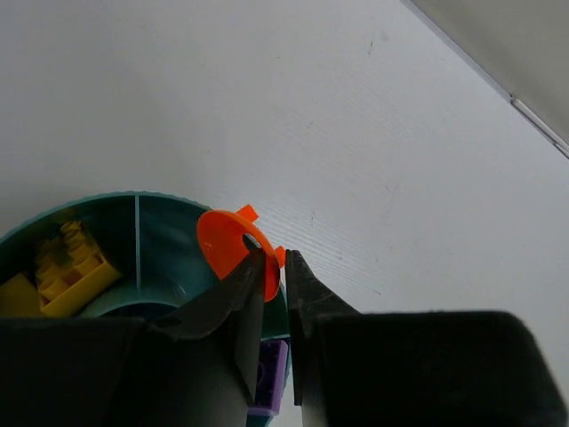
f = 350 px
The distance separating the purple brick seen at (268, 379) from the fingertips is 6.6 centimetres.
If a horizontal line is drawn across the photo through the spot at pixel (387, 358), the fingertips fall above it.
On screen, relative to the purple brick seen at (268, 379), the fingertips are higher.
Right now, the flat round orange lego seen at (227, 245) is 2.7 centimetres from the gripper tips.
